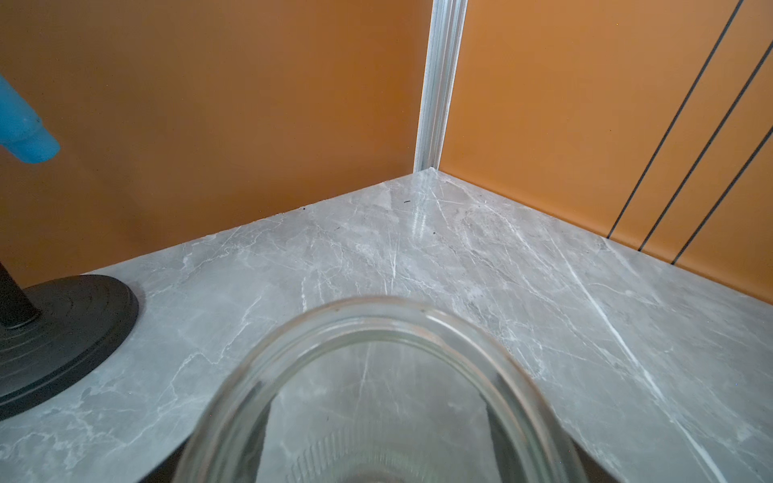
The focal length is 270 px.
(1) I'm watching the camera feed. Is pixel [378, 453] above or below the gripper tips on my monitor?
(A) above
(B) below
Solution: (B)
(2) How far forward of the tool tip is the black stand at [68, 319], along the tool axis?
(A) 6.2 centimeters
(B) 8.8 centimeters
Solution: (B)
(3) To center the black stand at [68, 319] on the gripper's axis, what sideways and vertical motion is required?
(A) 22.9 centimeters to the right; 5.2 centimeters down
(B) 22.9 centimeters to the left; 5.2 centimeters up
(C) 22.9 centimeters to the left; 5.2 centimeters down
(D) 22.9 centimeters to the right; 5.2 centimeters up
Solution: (C)
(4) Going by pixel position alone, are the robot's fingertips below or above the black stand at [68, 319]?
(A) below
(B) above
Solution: (A)
